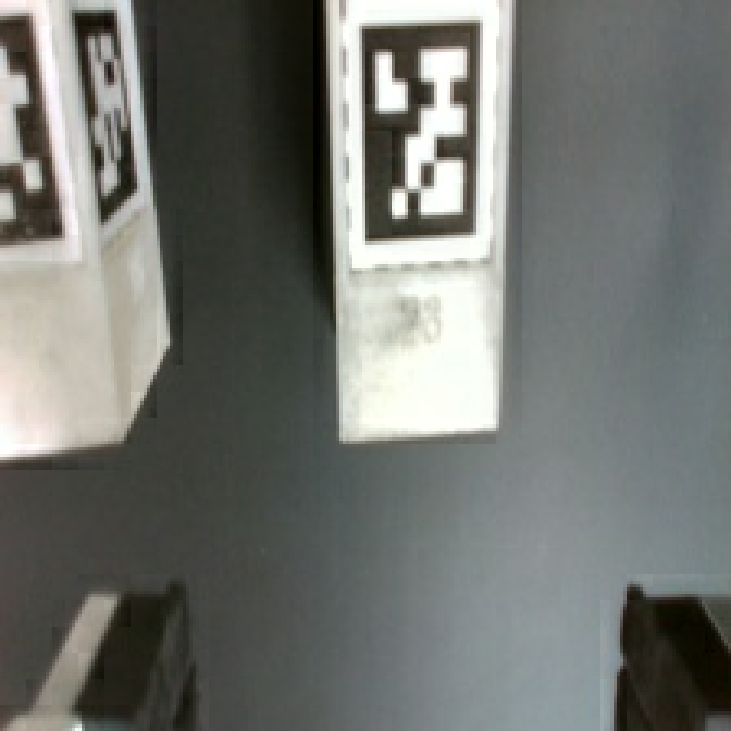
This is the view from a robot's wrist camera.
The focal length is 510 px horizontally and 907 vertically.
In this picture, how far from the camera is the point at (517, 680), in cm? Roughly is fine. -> roughly 15 centimeters
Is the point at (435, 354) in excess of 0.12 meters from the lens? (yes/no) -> no
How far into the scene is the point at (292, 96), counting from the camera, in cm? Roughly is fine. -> roughly 11 centimeters
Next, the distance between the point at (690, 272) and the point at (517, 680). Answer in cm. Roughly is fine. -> roughly 8 centimeters
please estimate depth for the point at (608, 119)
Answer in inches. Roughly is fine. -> roughly 5 inches
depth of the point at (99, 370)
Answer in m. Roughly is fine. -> roughly 0.09 meters
